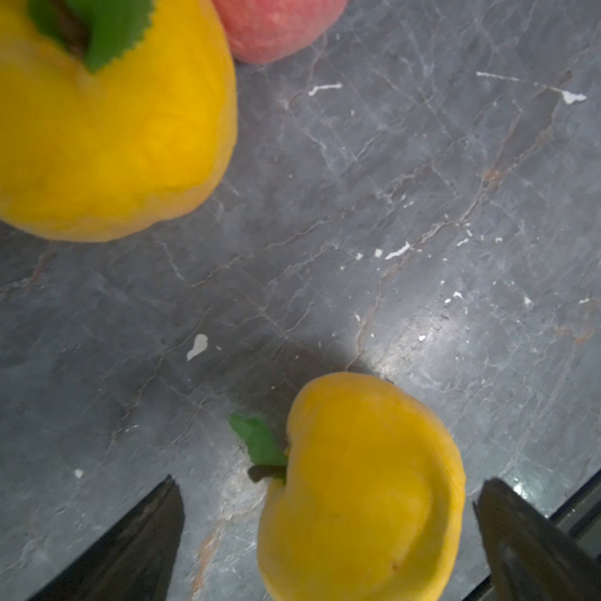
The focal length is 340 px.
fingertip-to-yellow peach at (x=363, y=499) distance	1.0 cm.
